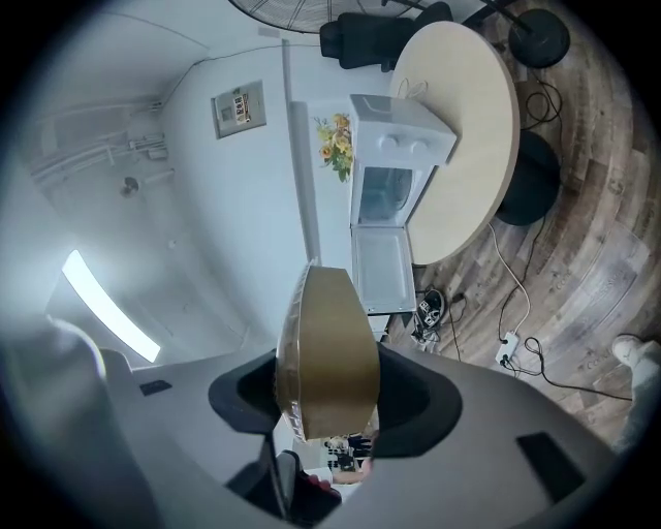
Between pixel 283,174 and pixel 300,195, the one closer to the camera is pixel 283,174.
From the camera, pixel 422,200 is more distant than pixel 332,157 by 0.07 meters.
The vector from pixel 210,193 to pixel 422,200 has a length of 2.06 meters.
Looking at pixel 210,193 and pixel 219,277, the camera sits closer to pixel 210,193.
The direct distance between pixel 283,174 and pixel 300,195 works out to 0.29 meters.
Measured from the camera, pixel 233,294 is 2.49 meters away.
